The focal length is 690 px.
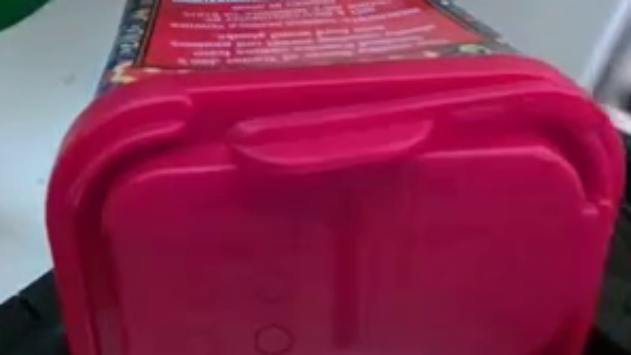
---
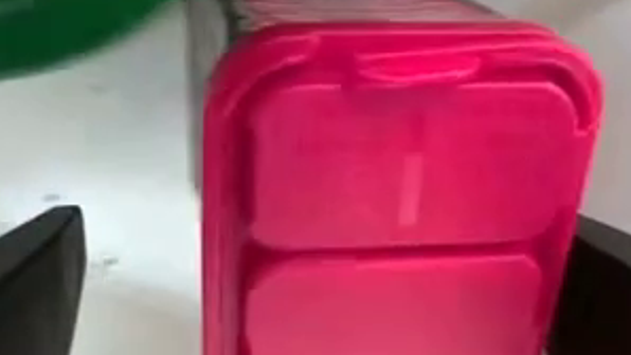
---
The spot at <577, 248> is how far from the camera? Depth: 4 inches.
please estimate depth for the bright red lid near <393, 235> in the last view Roughly 3 inches from the viewpoint.
